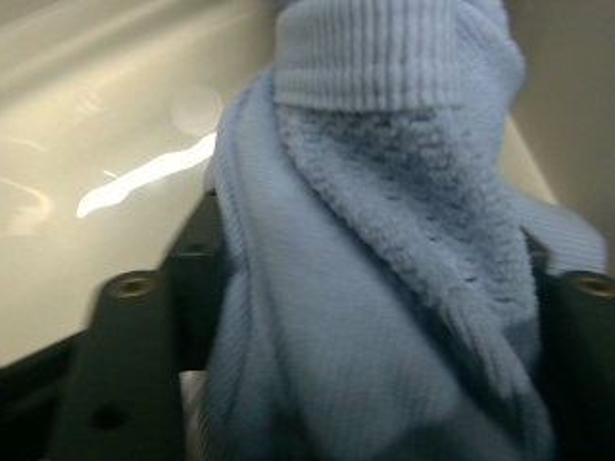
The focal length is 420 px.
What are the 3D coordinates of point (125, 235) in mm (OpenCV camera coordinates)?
(-56, 1, 130)

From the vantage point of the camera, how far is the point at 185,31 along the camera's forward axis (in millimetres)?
136

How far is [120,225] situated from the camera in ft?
0.43

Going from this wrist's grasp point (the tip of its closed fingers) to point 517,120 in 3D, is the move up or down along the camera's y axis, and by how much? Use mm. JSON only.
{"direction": "up", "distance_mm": 33}

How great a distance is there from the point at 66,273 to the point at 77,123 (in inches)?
1.87

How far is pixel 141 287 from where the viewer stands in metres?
0.08

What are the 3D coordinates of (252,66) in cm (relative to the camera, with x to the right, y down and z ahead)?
(-1.8, -5.3, 13.5)

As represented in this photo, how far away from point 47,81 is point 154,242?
2.49 inches

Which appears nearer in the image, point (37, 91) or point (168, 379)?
point (168, 379)

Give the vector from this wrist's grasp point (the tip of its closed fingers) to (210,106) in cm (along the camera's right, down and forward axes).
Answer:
(-3.7, -3.5, 2.6)

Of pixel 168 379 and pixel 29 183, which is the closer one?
pixel 168 379

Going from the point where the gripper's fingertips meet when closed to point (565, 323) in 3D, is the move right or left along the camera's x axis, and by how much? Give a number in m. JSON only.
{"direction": "right", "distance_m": 0.037}

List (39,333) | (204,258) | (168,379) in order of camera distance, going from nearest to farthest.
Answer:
(168,379) → (204,258) → (39,333)

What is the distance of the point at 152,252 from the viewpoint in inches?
5.07

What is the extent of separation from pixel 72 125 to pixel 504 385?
0.14 metres

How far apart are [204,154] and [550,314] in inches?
4.07

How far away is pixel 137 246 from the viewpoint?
0.424ft

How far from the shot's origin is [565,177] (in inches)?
5.21

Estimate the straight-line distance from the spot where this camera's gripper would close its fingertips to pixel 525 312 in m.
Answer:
0.05

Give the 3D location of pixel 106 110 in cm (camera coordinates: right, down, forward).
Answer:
(-6.4, -3.8, 13.3)

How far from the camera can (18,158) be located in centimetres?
13.2

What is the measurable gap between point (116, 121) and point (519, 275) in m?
0.12

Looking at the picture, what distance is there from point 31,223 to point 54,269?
16 mm

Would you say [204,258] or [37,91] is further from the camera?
[37,91]

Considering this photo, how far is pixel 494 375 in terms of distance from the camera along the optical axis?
0.208ft

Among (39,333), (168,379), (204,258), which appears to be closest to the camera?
(168,379)

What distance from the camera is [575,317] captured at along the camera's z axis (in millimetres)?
66
